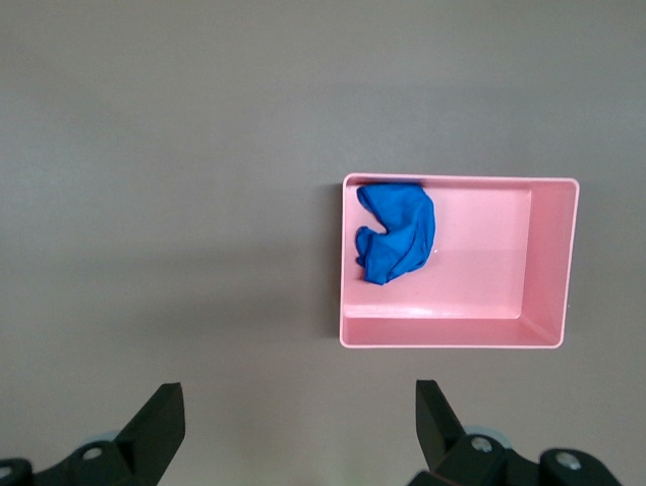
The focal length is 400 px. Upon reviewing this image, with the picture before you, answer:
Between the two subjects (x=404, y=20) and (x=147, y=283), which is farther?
(x=147, y=283)

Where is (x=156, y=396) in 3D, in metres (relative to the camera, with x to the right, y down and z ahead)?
(-0.058, 0.054, 0.137)

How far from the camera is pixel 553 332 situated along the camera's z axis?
0.57m

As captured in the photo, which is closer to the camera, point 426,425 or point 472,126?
point 426,425

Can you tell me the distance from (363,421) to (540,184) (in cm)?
48.0

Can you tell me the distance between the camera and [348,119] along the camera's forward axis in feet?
1.99

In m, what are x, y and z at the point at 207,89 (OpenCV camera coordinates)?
(-0.176, -0.234, 0.598)

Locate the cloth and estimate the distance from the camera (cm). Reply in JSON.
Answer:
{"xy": [397, 231], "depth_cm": 59.1}

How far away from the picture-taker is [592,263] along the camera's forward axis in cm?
64.3

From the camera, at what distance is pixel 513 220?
2.068ft

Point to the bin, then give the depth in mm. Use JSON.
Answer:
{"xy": [552, 264], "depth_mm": 577}

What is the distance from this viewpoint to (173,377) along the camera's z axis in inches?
26.16

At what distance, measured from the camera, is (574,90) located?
0.60 meters

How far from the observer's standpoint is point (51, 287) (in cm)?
64.0

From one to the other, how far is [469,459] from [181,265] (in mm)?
601

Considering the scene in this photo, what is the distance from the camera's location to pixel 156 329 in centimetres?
65.2

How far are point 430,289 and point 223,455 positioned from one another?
1.520 feet

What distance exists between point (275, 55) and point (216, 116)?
0.13 m
